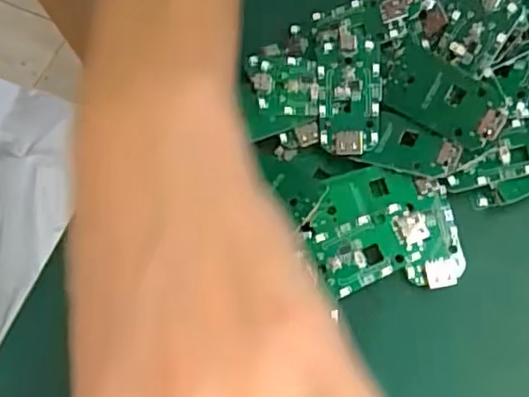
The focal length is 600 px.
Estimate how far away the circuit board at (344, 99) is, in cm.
30.0
